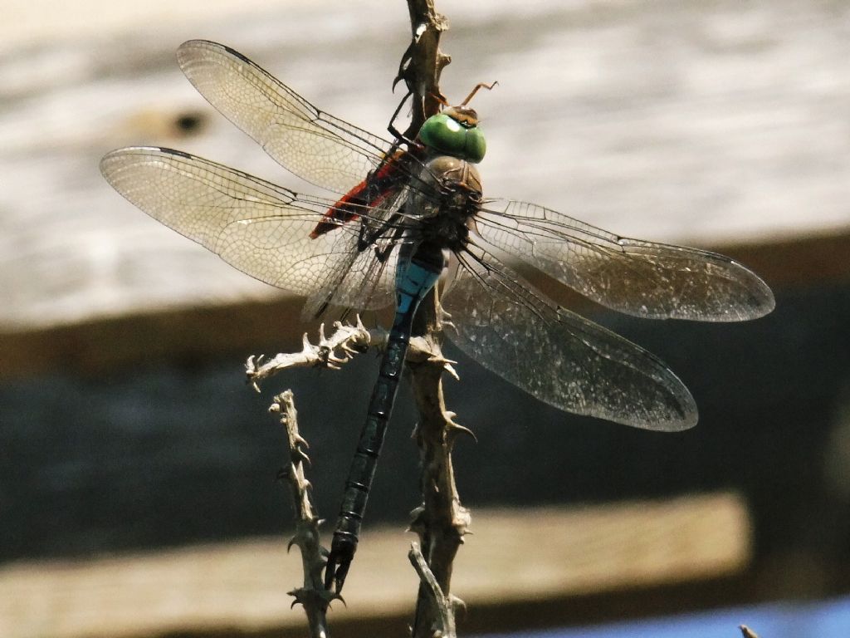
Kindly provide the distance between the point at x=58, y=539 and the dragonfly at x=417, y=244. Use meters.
0.077 m
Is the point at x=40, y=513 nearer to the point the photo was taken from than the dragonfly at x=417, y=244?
No
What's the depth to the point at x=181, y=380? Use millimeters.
253 mm
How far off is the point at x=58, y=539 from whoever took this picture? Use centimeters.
25.3 cm
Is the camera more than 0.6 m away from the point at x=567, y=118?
No
